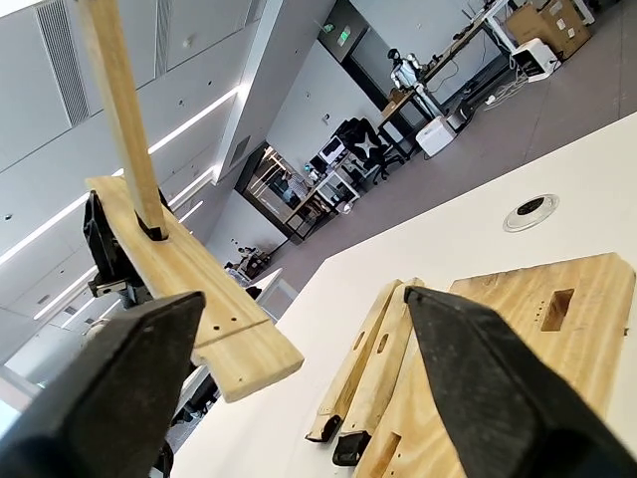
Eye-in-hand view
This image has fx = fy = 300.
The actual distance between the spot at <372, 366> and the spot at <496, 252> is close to 0.21 m.
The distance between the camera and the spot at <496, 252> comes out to 0.37 m.
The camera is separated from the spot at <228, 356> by 0.16 m.
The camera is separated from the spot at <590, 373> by 0.17 m.
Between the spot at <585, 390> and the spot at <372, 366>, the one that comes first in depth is the spot at <585, 390>.
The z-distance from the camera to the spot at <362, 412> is 0.30 m.
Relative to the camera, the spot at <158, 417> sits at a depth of 0.07 m.
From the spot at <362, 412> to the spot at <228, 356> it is 0.20 m.
